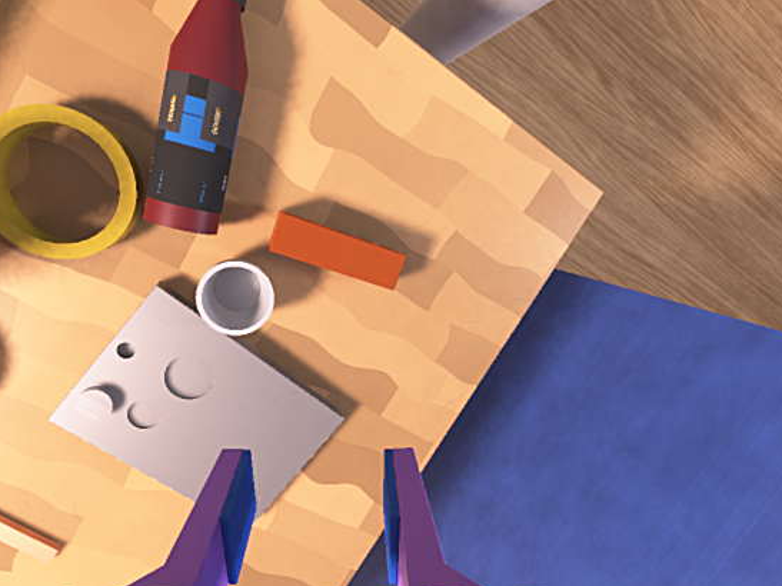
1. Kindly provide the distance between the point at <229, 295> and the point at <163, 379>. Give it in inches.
3.2 inches
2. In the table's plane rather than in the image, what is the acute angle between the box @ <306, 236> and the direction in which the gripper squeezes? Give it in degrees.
20°
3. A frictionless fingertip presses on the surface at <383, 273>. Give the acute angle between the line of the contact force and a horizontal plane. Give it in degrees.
90°
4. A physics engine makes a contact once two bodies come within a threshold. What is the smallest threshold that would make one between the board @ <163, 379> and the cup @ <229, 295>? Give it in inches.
0.2 inches
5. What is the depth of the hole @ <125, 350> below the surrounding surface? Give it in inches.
0.3 inches
